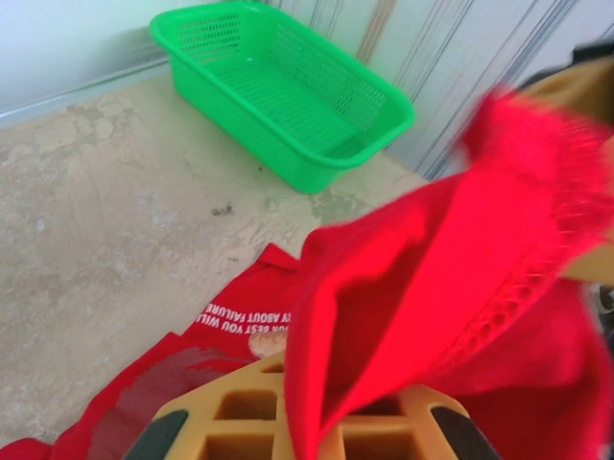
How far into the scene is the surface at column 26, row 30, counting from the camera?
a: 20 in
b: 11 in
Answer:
a: 20 in
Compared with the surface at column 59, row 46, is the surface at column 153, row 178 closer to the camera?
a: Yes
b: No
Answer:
a: Yes
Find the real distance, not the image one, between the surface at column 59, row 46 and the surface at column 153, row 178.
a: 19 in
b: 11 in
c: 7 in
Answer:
b: 11 in
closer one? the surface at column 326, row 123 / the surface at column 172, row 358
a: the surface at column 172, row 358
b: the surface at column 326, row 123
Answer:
a: the surface at column 172, row 358
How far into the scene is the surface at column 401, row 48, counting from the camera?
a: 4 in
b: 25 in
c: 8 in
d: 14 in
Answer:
b: 25 in
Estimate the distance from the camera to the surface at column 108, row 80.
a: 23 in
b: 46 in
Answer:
a: 23 in
